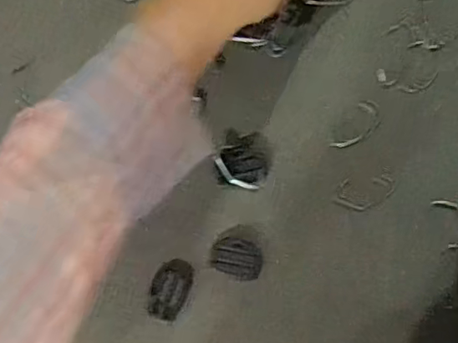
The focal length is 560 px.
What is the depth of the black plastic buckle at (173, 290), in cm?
36.1
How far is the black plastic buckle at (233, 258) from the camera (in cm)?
35.9
